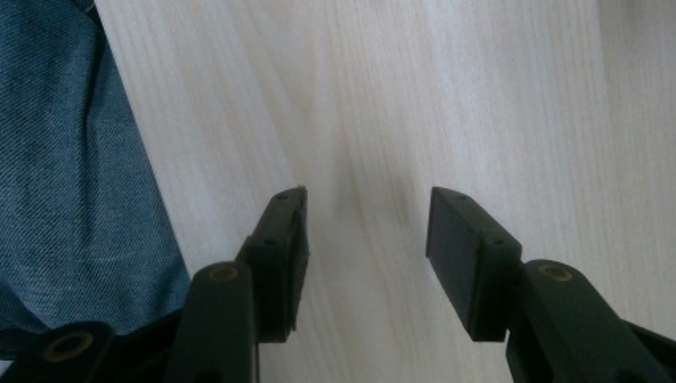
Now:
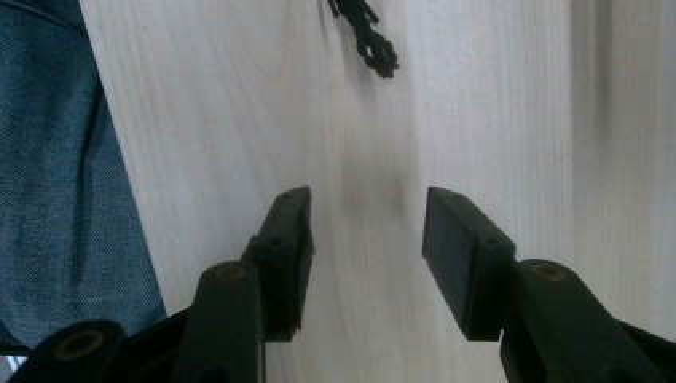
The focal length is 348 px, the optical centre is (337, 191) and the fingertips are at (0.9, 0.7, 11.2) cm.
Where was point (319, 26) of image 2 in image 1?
out of view
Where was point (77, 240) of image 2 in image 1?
[84, 198]
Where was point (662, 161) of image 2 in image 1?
out of view
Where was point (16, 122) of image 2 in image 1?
[15, 82]
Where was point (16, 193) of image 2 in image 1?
[20, 153]
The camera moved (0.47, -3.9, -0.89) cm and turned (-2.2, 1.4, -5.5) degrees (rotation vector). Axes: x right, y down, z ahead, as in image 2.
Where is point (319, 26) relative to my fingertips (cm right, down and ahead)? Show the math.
Same point in image 1: out of view, so can't triangulate
Estimated depth ≈ 11.7 cm
Right of the camera = (x - centre x) * depth / focal length = (319 - 337) * 11.7 / 348 = -0.6 cm
Down from the camera = (y - centre y) * depth / focal length = (26 - 191) * 11.7 / 348 = -5.5 cm
Offset = (right, down, depth) - fingertips = (-0.6, -5.5, 11.7) - (0.9, 0.7, 11.2) = (-1.5, -6.2, 0.5) cm
Between the fingers? no
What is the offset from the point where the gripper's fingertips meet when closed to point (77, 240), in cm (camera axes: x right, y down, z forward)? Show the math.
Same point in image 1: (84, 198)
Lens distortion: small
Corrected for the turn = (84, 198) rotated by (2.2, -1.4, 5.5) degrees = (72, 159)
Shift in y = 159 - 240 = -81 px
Pixels from centre = 159 - 191 = -32 px
Depth = (focal length * move down - pixels from centre * move ahead) / shift = (348 * (-3.9) - (-32) * (-0.89)) / (-81) = (-1357.2 - 28.48) / (-81) = -1385.68 / (-81) = 17.1 cm
Right of the camera ≈ -12.9 cm
Down from the camera ≈ 2.5 cm
Offset = (right, down, depth) - fingertips = (-12.9, 2.5, 17.1) - (0.9, 0.7, 11.2) = (-13.8, 1.8, 5.9) cm
Between the fingers? no
